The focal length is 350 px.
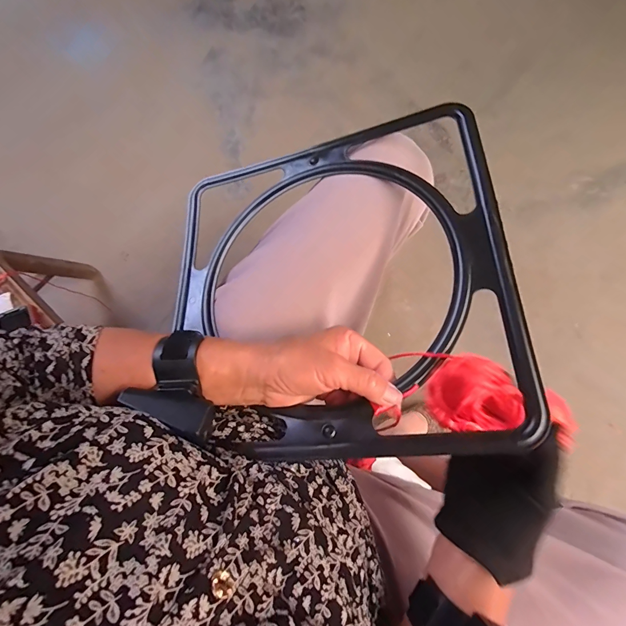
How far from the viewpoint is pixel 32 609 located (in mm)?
136

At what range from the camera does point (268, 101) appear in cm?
101.9

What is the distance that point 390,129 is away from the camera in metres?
0.38

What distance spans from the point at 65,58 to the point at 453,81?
5.625ft

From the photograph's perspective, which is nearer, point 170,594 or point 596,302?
point 170,594

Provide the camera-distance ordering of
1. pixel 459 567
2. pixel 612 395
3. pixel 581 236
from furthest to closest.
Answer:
pixel 581 236
pixel 612 395
pixel 459 567

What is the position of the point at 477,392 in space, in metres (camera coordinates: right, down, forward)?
(0.117, 0.057, 0.252)

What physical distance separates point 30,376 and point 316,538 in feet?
0.81

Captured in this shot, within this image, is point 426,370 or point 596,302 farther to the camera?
point 596,302

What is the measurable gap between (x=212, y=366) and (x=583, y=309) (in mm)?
935

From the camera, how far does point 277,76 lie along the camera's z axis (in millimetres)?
1034

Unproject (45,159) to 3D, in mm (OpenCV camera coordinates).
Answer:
(-1084, -622, 1435)

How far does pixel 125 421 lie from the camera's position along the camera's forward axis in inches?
8.65

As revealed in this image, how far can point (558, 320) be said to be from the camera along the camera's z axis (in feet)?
2.80

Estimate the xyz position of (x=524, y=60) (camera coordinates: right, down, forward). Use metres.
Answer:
(0.640, -0.767, 1.075)

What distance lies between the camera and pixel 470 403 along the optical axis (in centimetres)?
25.3

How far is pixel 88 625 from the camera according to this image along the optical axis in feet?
0.47

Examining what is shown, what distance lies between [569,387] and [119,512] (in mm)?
934

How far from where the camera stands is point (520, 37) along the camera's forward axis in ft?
3.56

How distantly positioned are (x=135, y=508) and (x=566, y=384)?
925 millimetres

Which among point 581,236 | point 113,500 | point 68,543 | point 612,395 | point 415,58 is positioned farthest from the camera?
point 415,58

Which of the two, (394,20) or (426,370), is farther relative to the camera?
(394,20)

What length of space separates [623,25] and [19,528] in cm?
170.1
